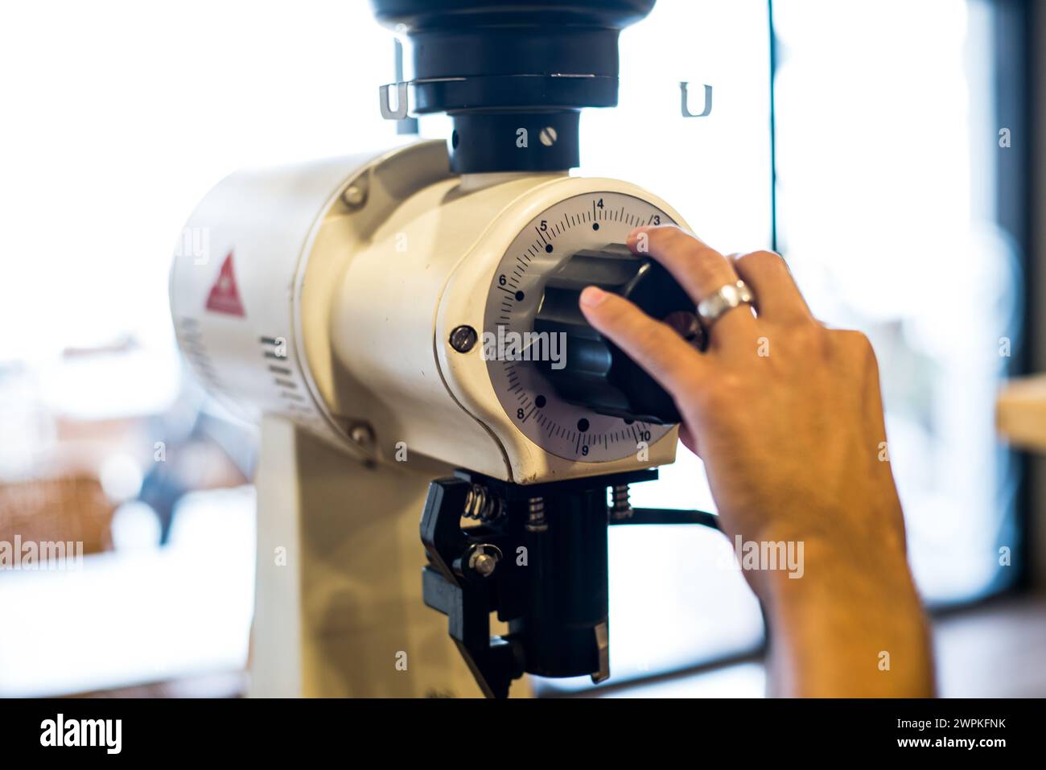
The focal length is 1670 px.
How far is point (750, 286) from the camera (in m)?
0.663
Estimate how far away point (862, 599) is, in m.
0.637
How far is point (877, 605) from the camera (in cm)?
64.1
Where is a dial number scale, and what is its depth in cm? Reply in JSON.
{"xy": [523, 310], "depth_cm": 67.6}
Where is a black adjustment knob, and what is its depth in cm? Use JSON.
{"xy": [600, 355], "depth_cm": 65.5}
